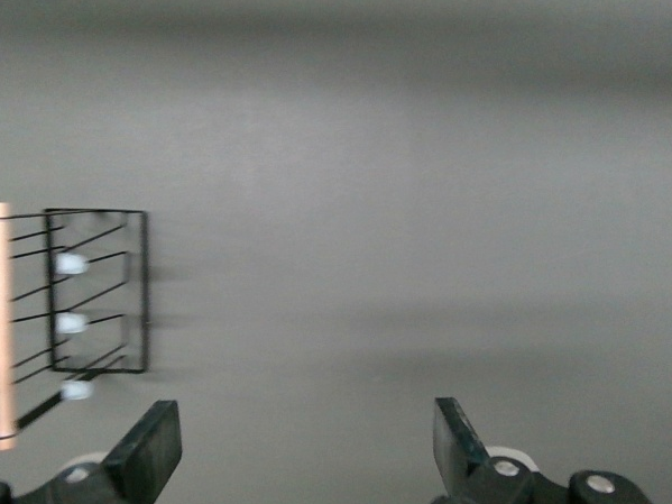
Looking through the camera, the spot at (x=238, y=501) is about 62.7 centimetres away.
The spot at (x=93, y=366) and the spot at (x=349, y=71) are 53.5 centimetres apart.
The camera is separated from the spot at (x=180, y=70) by 56.4 centimetres.
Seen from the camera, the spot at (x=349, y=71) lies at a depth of 56.4 centimetres.
